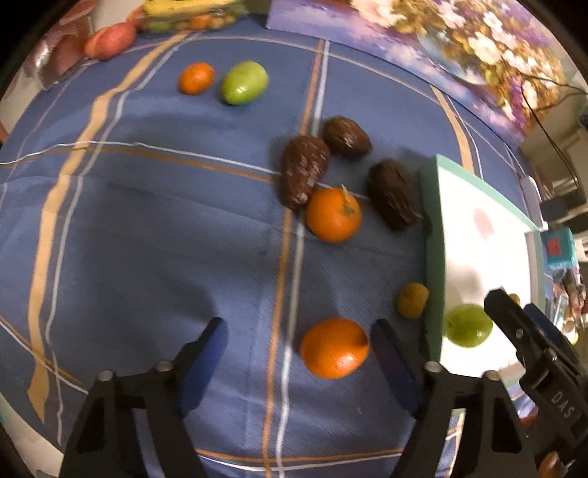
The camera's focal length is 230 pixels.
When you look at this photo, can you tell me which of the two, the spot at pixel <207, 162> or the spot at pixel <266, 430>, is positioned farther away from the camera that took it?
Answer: spot at pixel <207, 162>
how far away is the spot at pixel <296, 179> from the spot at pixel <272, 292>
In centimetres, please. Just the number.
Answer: 7.4
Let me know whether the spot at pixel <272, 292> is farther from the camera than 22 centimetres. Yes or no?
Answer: No
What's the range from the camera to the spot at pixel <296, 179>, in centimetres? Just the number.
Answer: 13.9
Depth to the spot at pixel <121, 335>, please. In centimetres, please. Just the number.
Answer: 11.2
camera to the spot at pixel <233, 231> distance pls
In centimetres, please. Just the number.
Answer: 14.3
